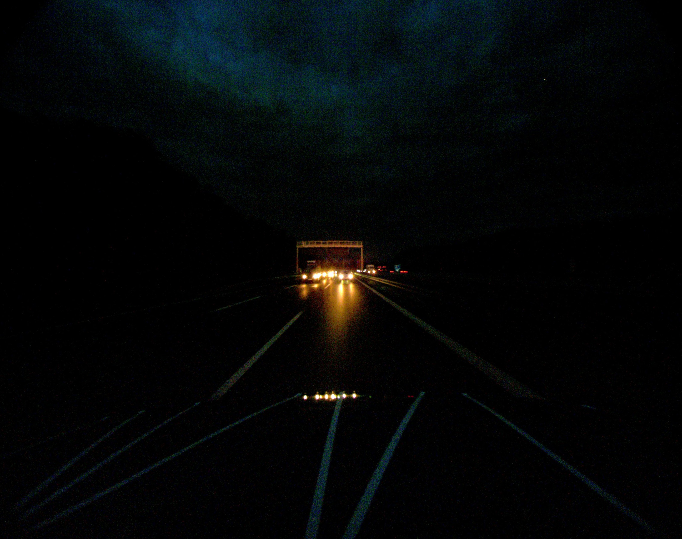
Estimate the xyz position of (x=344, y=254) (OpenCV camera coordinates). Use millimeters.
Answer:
(531, -4843, 64321)

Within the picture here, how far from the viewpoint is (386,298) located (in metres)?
13.3

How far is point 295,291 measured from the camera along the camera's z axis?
18836 millimetres

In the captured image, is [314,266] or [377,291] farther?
[314,266]

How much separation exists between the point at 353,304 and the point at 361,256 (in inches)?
2120

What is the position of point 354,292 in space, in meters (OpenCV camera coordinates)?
(0.88, 1.44, 16.96)

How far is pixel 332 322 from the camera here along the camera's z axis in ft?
25.3

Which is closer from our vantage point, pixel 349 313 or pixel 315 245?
pixel 349 313

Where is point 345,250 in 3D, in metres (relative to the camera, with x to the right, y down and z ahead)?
(0.84, -5.55, 61.55)

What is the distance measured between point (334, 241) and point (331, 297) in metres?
46.6

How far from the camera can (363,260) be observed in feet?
197

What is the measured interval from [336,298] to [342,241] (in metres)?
48.2

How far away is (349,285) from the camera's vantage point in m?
23.9

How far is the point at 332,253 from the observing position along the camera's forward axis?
2426 inches

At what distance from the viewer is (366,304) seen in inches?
445

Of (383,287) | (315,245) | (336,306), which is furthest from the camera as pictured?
(315,245)

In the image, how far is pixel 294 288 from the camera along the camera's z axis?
22.2m

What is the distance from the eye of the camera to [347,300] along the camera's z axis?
41.8 feet

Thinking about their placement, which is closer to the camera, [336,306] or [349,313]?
[349,313]

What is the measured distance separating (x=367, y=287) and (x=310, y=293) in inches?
249

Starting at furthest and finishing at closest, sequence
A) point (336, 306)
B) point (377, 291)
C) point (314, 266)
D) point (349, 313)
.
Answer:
point (314, 266) > point (377, 291) > point (336, 306) > point (349, 313)

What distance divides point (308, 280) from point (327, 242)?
31180mm

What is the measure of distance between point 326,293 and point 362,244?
148 feet
